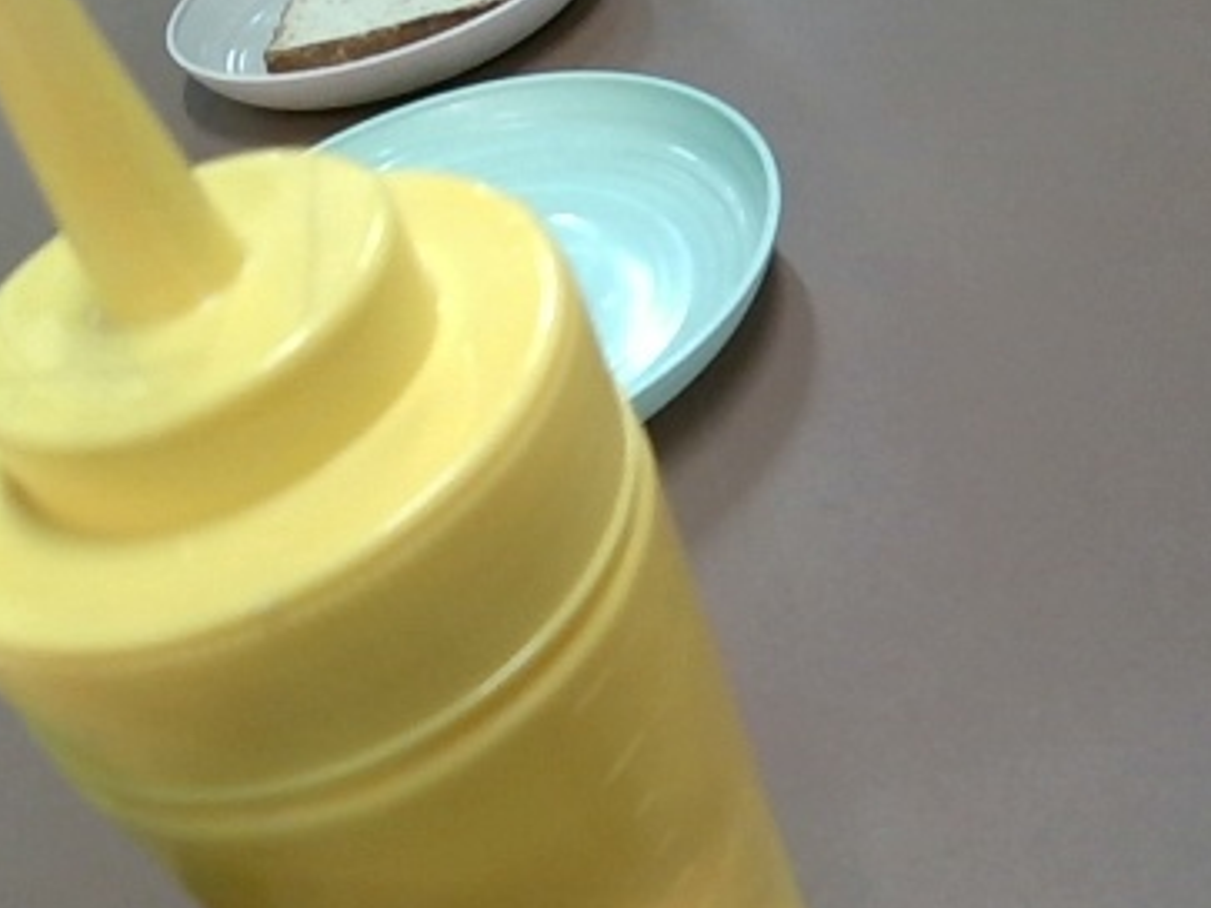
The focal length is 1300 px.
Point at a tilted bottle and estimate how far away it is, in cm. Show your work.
Location: (401, 709)
Edge pixels: (125, 824), (582, 305)
Size in the image = √((582 - 125)² + (824 - 305)²) = 692 px
Physical size ≈ 5.7 cm
Depth = focal length · physical size / size in the image = 1300 · 5.7 / 692 = 10.7 cm
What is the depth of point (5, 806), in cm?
30.4
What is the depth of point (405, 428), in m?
0.10
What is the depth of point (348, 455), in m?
0.10
